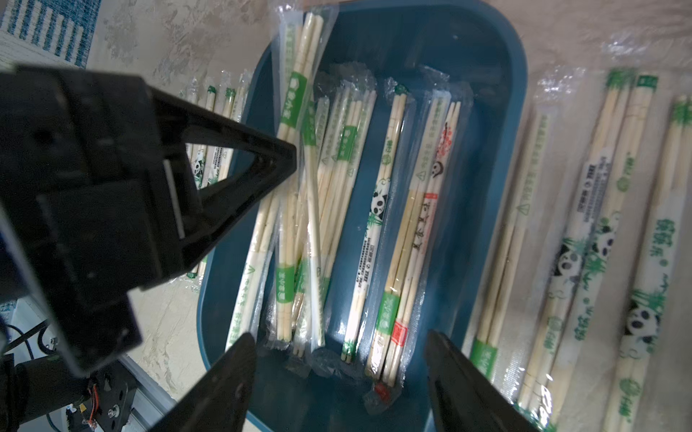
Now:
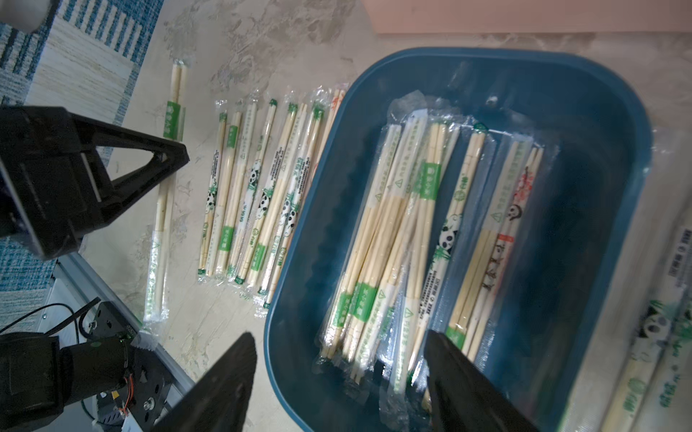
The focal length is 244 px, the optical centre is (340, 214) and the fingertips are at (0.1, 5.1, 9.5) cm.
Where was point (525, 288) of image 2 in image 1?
[450, 243]
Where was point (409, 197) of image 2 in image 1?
[336, 165]
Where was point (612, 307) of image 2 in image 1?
[532, 250]
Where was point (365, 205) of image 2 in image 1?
[299, 180]
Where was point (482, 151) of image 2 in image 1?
[404, 112]
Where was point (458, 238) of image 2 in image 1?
[388, 202]
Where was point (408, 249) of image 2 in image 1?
[339, 217]
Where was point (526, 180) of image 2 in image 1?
[445, 136]
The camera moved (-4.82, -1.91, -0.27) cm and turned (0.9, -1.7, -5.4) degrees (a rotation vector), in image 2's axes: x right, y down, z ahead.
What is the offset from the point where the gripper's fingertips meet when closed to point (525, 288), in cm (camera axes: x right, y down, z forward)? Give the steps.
In image 1: (450, 243)
Lens distortion: small
Corrected for the turn = (450, 243) rotated by (-0.9, 1.7, 5.4) degrees = (456, 258)
Parallax in x = 456 - 525 = -69 px
Pixels from centre = 456 - 340 = 116 px
Depth = (focal length * move right - pixels from centre * move ahead) / parallax = (244 * (-4.82) - 116 * (-0.27)) / (-69) = (-1176.08 - (-31.32)) / (-69) = -1144.76 / (-69) = 16.6 cm
Right of the camera ~ 12.6 cm
Down from the camera ~ 4.8 cm
Offset = (right, down, depth) - fingertips = (12.6, 4.8, 16.6) - (0.1, 5.1, 9.5) = (12.5, -0.3, 7.1) cm
Between the fingers? no
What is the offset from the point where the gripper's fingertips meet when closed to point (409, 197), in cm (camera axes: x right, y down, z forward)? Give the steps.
In image 1: (336, 165)
Lens distortion: small
Corrected for the turn = (336, 165) rotated by (-0.9, 1.7, 5.4) degrees = (348, 169)
Parallax in x = 348 - 409 = -61 px
Pixels from centre = 348 - 340 = 8 px
Depth = (focal length * move right - pixels from centre * move ahead) / parallax = (244 * (-4.82) - 8 * (-0.27)) / (-61) = (-1176.08 - (-2.16)) / (-61) = -1173.92 / (-61) = 19.2 cm
Right of the camera = (x - centre x) * depth / focal length = (409 - 340) * 19.2 / 244 = 5.4 cm
Down from the camera = (y - centre y) * depth / focal length = (197 - 214) * 19.2 / 244 = -1.3 cm
Offset = (right, down, depth) - fingertips = (5.4, -1.3, 19.2) - (0.1, 5.1, 9.5) = (5.3, -6.4, 9.7) cm
Between the fingers? no
